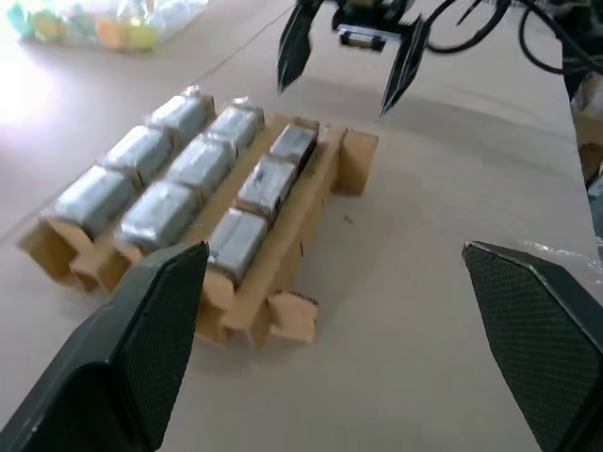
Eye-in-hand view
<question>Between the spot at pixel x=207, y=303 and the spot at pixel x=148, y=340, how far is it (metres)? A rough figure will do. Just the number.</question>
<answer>0.14</answer>
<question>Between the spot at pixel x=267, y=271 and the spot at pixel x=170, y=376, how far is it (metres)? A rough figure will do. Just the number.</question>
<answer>0.12</answer>
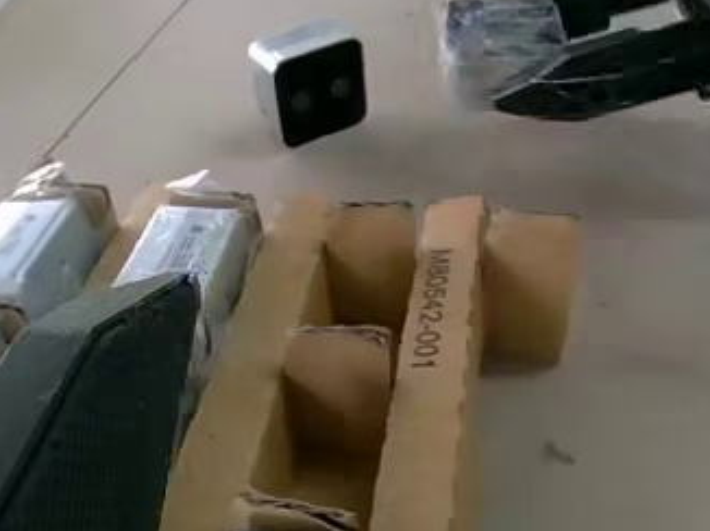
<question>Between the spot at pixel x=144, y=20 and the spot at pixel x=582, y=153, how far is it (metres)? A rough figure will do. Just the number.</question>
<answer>0.22</answer>
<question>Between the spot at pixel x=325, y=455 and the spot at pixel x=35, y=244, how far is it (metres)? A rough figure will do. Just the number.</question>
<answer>0.09</answer>
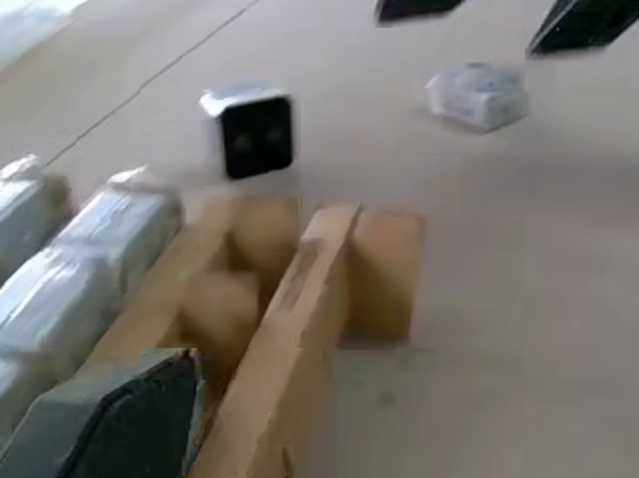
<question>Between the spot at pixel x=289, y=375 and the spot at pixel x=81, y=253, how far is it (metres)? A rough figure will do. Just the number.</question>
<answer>0.08</answer>
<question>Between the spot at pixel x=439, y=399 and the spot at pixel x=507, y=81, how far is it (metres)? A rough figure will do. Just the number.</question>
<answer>0.23</answer>
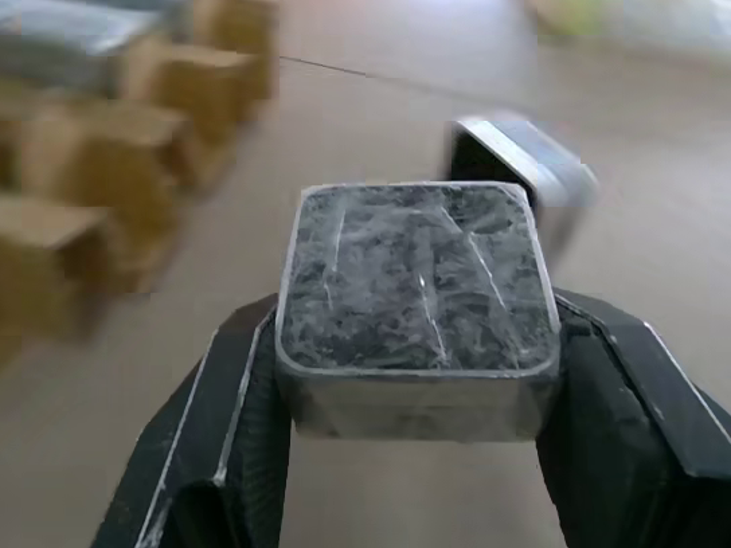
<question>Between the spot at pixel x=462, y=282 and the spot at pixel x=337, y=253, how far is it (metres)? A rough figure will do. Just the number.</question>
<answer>0.02</answer>
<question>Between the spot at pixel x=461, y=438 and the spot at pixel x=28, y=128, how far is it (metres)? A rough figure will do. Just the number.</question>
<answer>0.14</answer>
